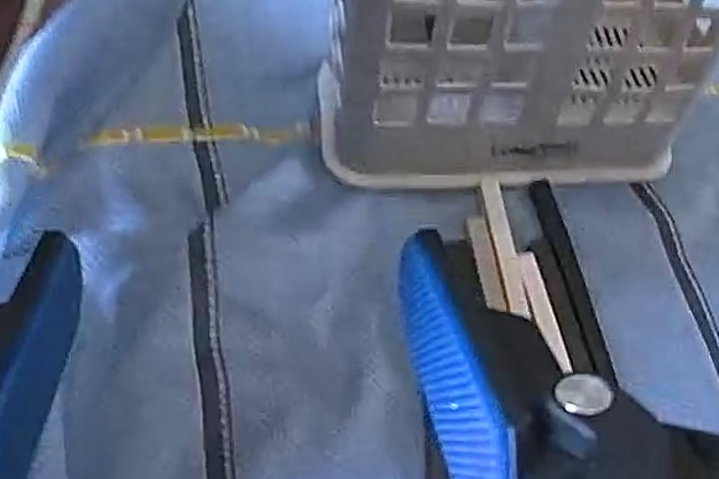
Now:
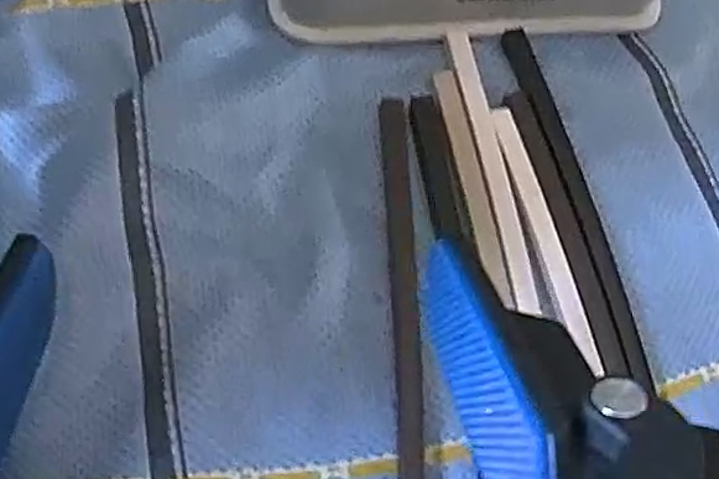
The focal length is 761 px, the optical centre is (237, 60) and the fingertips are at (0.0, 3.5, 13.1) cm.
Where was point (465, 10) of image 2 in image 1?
[498, 163]
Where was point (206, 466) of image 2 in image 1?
out of view
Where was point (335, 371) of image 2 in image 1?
out of view
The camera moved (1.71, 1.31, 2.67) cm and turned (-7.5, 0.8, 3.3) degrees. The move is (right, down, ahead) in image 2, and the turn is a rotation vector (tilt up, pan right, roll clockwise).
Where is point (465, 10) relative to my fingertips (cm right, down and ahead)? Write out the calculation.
In image 1: (498, 163)
Lens distortion: too large to triangulate
Depth ≈ 22.9 cm
Right of the camera ≈ 7.1 cm
Down from the camera ≈ -1.6 cm
From the fingertips = (right, down, depth) - fingertips = (7.1, -1.6, 22.9) - (0.0, 3.5, 13.1) = (7.1, -5.1, 9.8) cm
Between the fingers? no
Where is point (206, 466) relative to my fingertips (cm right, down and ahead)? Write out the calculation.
In image 1: out of view, so can't triangulate
Depth ≈ 15.5 cm
Right of the camera ≈ -0.7 cm
Down from the camera ≈ 9.2 cm
From the fingertips = (right, down, depth) - fingertips = (-0.7, 9.2, 15.5) - (0.0, 3.5, 13.1) = (-0.7, 5.7, 2.4) cm
Between the fingers? no
